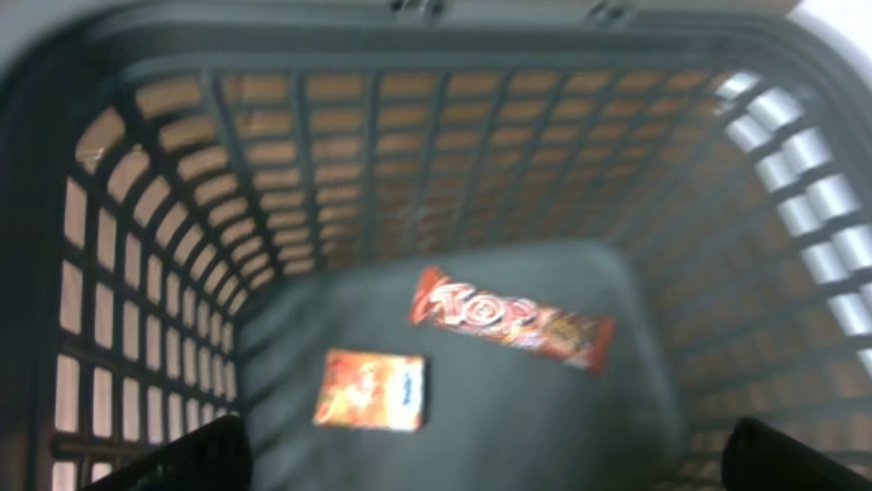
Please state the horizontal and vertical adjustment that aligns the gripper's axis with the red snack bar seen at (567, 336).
right: 72 millimeters, then down: 169 millimeters
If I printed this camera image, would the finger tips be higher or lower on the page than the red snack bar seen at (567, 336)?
lower
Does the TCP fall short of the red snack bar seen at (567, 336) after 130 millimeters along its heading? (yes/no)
yes
